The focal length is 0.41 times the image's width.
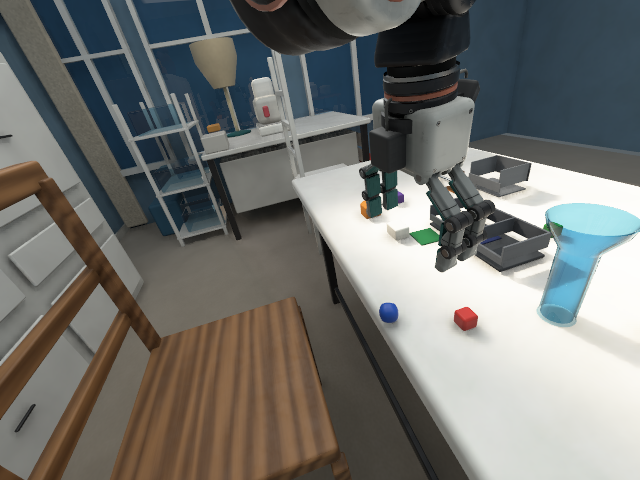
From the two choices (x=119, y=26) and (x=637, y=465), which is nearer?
(x=637, y=465)

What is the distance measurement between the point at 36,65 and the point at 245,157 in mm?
1954

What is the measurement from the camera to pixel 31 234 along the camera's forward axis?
129.5 cm

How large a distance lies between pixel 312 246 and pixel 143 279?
4.520ft

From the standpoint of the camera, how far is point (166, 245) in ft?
8.840

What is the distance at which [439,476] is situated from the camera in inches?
34.66

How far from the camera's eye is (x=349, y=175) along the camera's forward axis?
4.112 feet

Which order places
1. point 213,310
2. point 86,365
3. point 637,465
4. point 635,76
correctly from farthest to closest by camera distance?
1. point 635,76
2. point 213,310
3. point 86,365
4. point 637,465

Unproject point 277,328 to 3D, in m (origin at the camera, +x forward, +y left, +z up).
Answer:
(0.860, 0.132, -0.274)

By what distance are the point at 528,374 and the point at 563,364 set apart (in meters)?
0.053

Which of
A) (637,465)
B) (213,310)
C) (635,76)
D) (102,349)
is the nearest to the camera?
(637,465)

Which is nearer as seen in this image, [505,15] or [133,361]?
[133,361]

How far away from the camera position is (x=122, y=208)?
3.025 m

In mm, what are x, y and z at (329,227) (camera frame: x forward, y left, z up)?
(858, -29, 39)

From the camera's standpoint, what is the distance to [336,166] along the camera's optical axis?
2184 millimetres

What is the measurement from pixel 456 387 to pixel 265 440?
431 millimetres

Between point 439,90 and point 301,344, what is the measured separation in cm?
72.1

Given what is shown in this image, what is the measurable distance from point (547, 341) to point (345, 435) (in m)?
0.864

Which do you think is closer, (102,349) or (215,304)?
(102,349)

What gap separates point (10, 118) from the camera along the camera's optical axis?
1329mm

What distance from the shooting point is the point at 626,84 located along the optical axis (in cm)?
264.5

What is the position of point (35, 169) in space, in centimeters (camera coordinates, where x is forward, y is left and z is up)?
(60.5, 62.0, 15.4)

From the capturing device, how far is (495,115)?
12.588ft
